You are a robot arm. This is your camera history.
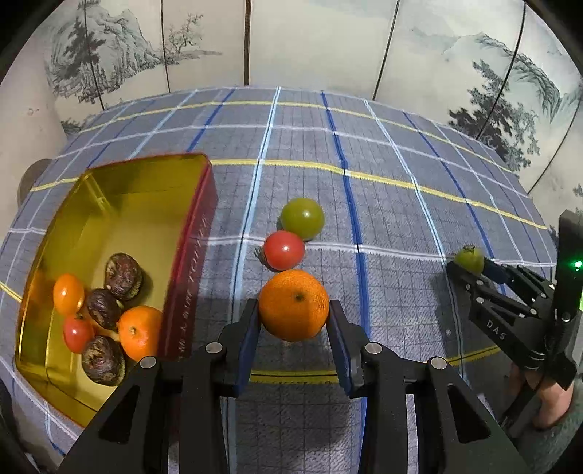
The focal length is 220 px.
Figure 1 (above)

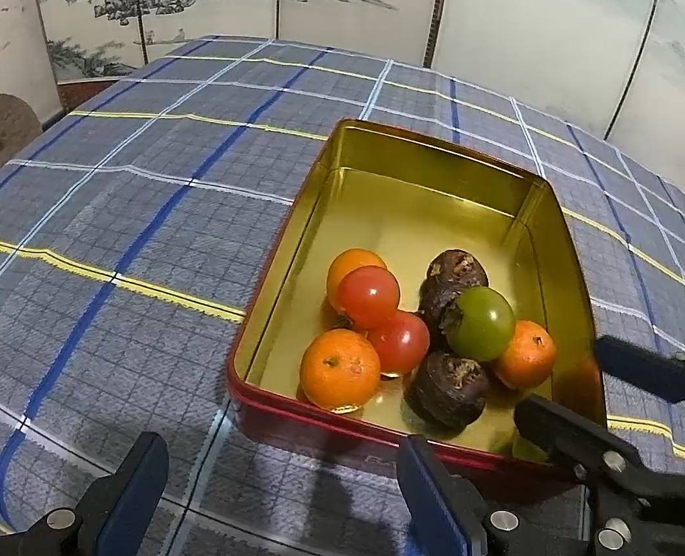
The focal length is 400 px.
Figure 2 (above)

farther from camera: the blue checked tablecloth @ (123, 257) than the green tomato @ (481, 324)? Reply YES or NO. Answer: YES.
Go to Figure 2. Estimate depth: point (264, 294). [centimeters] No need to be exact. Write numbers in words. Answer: Eighteen centimetres.
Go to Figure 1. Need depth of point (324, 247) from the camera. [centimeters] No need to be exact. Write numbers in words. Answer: Twenty centimetres.
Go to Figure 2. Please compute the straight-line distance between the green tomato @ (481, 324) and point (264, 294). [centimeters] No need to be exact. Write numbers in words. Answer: Ten centimetres.
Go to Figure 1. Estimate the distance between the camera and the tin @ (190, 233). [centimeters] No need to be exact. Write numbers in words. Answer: Fourteen centimetres.
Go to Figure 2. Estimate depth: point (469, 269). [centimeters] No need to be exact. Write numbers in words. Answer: Twenty-three centimetres.
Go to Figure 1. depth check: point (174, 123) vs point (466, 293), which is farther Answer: Point (174, 123).
